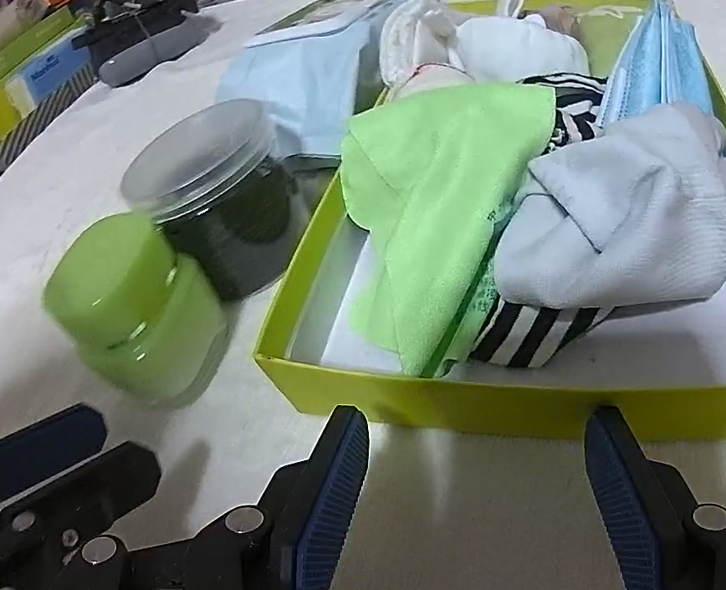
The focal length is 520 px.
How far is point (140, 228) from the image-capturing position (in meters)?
0.166

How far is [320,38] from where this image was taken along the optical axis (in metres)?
0.223

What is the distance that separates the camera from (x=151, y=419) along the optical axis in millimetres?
187

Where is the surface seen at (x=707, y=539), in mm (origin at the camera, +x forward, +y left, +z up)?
(60, -51, -39)

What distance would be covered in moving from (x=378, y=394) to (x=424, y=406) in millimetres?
13

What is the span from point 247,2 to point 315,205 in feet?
1.632

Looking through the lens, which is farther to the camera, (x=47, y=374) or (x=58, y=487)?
(x=47, y=374)

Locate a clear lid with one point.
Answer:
(217, 196)

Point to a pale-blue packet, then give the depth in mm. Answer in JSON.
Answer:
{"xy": [282, 80], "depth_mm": 226}

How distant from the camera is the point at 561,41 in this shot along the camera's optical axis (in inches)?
7.77

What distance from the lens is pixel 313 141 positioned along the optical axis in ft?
0.725

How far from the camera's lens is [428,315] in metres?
0.147

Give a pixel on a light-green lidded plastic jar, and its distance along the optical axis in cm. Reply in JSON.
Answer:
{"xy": [140, 305], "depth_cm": 15.8}

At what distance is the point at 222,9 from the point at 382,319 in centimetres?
60.2

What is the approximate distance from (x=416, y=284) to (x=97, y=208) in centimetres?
27.6

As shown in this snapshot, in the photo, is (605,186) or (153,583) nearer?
(153,583)

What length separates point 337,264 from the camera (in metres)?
0.188

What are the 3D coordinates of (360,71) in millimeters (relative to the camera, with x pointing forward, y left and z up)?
(218, 4, 100)

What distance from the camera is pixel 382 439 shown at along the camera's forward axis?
0.153m

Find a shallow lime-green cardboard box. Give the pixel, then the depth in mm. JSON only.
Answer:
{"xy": [559, 402], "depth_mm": 120}

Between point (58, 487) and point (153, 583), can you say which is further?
point (58, 487)
